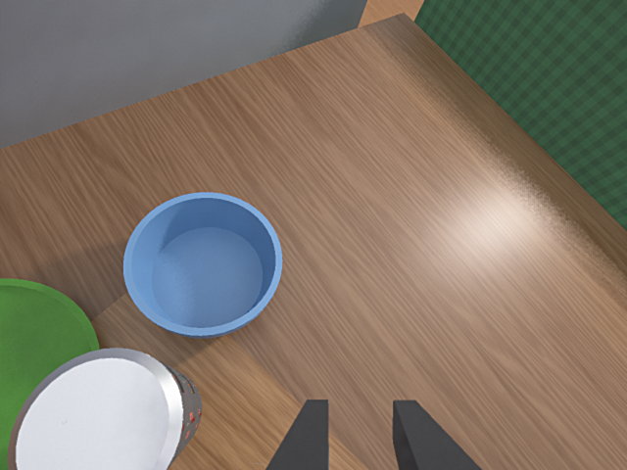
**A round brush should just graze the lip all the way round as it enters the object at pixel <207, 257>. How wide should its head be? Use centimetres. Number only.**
9

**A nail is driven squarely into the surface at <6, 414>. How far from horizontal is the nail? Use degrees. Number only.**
90

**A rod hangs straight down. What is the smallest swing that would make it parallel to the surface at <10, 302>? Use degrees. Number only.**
70

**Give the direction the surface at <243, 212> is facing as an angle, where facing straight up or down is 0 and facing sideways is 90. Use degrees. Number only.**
86

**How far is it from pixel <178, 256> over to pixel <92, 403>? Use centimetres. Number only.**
16

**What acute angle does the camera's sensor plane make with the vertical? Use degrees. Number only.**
62

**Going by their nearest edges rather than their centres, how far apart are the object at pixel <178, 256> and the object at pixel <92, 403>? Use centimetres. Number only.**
2

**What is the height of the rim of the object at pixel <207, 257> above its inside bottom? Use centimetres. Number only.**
4

